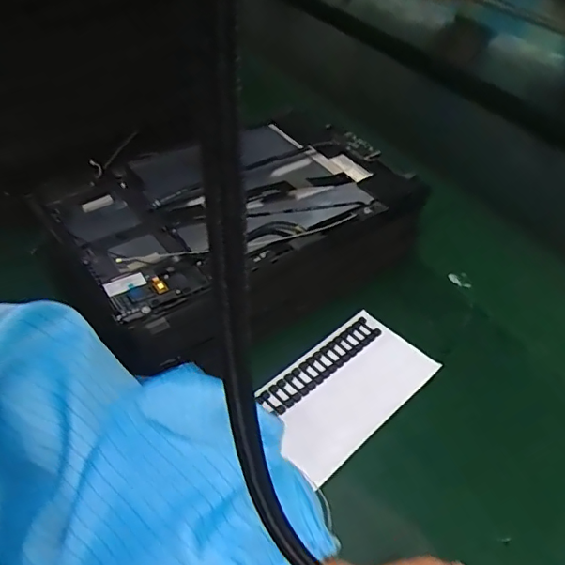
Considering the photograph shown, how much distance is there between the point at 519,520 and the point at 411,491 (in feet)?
0.201

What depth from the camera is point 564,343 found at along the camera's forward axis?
40.1cm

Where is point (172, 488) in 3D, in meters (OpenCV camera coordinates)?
(-0.044, 0.082, 0.211)

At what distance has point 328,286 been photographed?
391 millimetres

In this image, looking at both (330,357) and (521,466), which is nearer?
(521,466)

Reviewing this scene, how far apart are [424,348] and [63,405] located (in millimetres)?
242

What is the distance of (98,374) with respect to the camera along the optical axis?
24.8 centimetres

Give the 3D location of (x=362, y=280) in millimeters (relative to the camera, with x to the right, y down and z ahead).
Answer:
(63, -2, 414)

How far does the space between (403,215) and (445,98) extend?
2.002ft

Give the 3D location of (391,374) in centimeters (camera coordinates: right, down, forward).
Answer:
(7.4, 6.2, 35.5)

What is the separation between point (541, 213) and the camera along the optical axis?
1061 millimetres

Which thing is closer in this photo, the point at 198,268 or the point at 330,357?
the point at 198,268

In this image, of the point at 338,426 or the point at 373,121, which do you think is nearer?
the point at 338,426

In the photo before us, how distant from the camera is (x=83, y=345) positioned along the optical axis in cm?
25.7

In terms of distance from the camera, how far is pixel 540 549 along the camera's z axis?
0.928 ft

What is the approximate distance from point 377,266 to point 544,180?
75.8 centimetres

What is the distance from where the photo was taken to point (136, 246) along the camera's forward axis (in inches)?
12.74

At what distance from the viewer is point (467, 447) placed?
324 millimetres

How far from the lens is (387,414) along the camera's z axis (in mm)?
331

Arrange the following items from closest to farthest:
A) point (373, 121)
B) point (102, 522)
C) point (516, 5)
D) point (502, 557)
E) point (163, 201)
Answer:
point (102, 522) < point (502, 557) < point (163, 201) < point (373, 121) < point (516, 5)

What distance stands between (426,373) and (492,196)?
0.764 m

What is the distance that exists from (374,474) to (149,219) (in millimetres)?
210

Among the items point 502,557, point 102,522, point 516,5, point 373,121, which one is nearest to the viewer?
point 102,522
